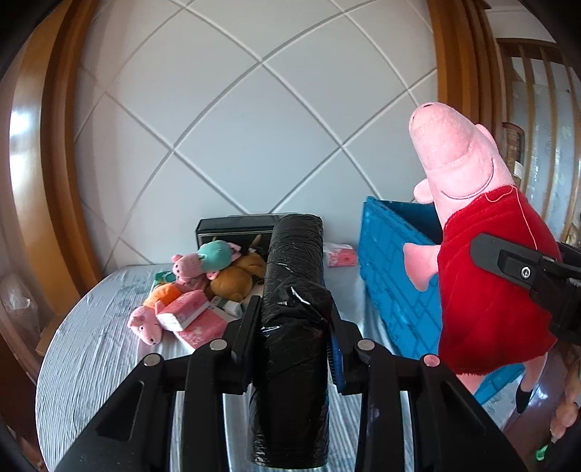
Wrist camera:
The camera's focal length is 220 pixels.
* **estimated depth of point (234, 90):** 0.578 metres
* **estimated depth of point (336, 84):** 0.622 metres
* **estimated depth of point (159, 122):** 0.566 metres
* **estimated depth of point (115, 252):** 0.722 metres
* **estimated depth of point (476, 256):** 0.086 metres
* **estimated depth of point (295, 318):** 0.094 metres
